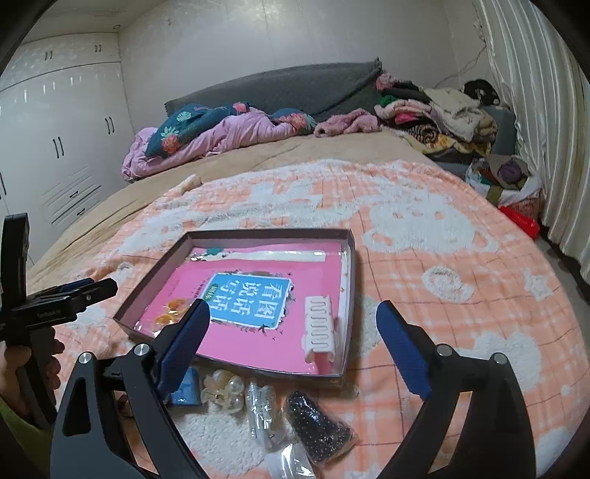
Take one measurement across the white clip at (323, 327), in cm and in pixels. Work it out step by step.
Real span ≈ 2.7 cm
Endpoints: (304, 329), (334, 327)
Span in the image = sqrt((334 - 304)^2 + (329 - 327)^2) = 30 px
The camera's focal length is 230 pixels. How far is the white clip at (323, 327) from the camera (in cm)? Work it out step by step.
Depth = focal length * real span / span in the image = 230 * 2.7 / 30 = 20.7 cm
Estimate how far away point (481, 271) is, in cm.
24.4
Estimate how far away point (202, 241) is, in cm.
40.7
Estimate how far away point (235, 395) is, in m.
0.170
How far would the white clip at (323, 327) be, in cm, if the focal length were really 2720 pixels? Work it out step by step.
Depth = focal length * real span / span in the image = 2720 * 2.7 / 30 = 244.8 cm
